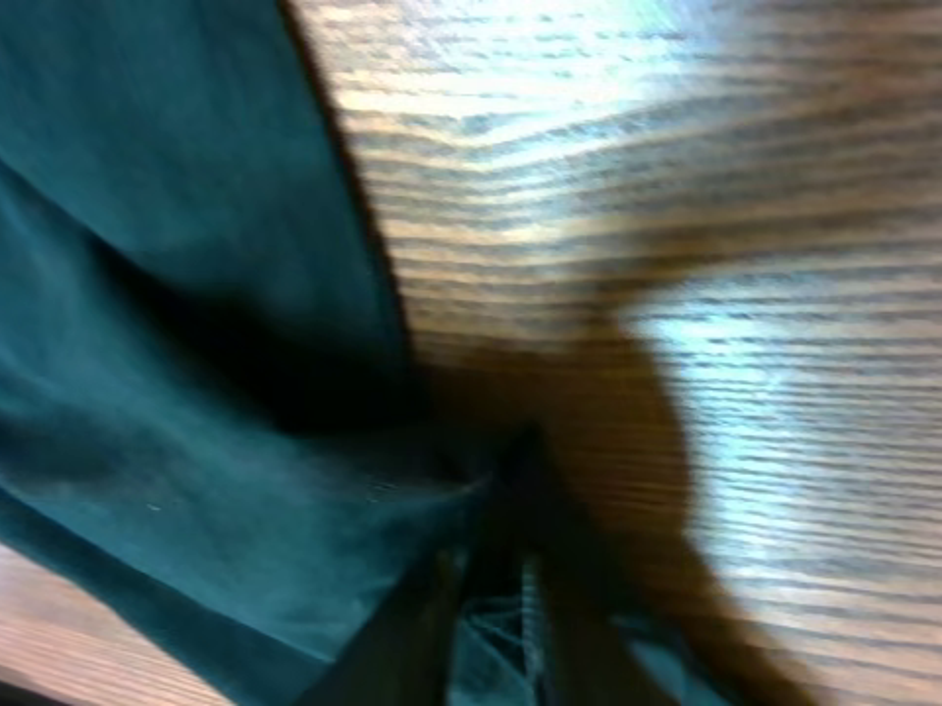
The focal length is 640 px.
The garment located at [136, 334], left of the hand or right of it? left
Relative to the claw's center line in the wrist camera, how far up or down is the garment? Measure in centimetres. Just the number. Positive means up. +1.6
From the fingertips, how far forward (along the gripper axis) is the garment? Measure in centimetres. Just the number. 5.8
